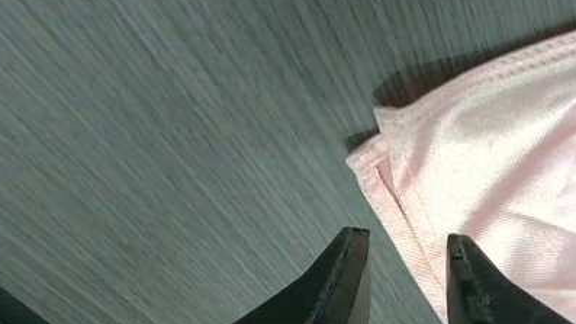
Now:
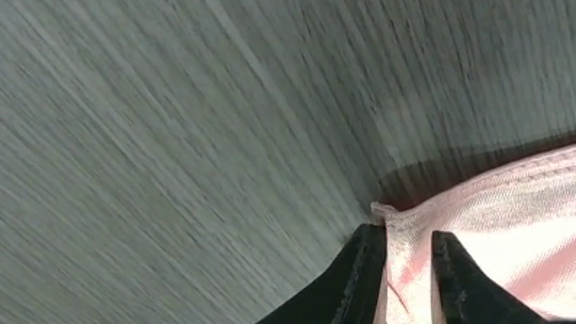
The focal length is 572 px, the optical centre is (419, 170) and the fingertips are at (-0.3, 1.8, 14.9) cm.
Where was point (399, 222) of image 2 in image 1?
[400, 118]
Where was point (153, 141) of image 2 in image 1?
[177, 38]
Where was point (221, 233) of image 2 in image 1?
[235, 135]
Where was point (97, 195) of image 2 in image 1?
[122, 98]
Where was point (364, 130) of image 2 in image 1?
[368, 22]
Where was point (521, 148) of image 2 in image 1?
[504, 41]
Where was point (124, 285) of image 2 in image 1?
[140, 199]
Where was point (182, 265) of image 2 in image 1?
[196, 173]
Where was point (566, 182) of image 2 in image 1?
[541, 75]
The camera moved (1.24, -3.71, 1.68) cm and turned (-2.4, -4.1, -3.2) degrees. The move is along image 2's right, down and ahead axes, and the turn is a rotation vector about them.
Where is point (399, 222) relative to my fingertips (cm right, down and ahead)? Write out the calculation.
In image 1: (400, 118)
Lens distortion: small
With the camera's turn undone = (400, 118) rotated by (2.4, 4.1, 3.2) degrees = (445, 94)
Disparity in y = 94 - 222 = -128 px
Pixels from centre = 94 - 170 = -76 px
Depth = (focal length * move down - pixels from centre * move ahead) / disparity = (572 * (-3.71) - (-76) * 1.68) / (-128) = (-2122.12 - (-127.68)) / (-128) = -1994.44 / (-128) = 15.6 cm
Right of the camera = (x - centre x) * depth / focal length = (399 - 419) * 15.6 / 572 = -0.5 cm
Down from the camera = (y - centre y) * depth / focal length = (222 - 170) * 15.6 / 572 = 1.4 cm
From the fingertips = (right, down, depth) - fingertips = (-0.5, 1.4, 15.6) - (-0.3, 1.8, 14.9) = (-0.2, -0.4, 0.7) cm
Between the fingers? maybe
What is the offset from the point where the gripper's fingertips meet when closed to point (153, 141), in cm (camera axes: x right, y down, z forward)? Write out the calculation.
In image 1: (177, 38)
Lens distortion: small
With the camera's turn undone = (177, 38) rotated by (2.4, 4.1, 3.2) degrees = (230, 4)
Disparity in y = 4 - 141 = -137 px
Pixels from centre = 4 - 170 = -166 px
Depth = (focal length * move down - pixels from centre * move ahead) / disparity = (572 * (-3.71) - (-166) * 1.68) / (-137) = (-2122.12 - (-278.88)) / (-137) = -1843.24 / (-137) = 13.5 cm
Right of the camera = (x - centre x) * depth / focal length = (153 - 419) * 13.5 / 572 = -6.3 cm
Down from the camera = (y - centre y) * depth / focal length = (141 - 170) * 13.5 / 572 = -0.7 cm
From the fingertips = (right, down, depth) - fingertips = (-6.3, -0.7, 13.5) - (-0.3, 1.8, 14.9) = (-6.0, -2.5, -1.4) cm
Between the fingers? no
